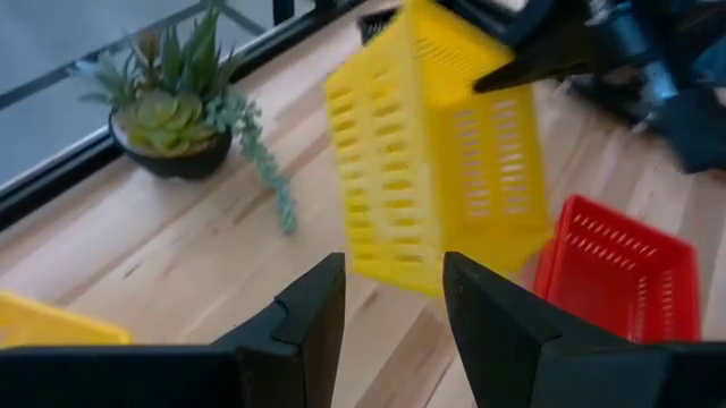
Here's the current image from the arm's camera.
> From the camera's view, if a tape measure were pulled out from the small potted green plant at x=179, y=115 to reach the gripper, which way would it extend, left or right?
Right.
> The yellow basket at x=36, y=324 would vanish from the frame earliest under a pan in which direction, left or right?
Right.
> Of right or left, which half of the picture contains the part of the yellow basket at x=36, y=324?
Left.
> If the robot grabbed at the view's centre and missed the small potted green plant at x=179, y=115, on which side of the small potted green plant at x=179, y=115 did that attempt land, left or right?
Right.
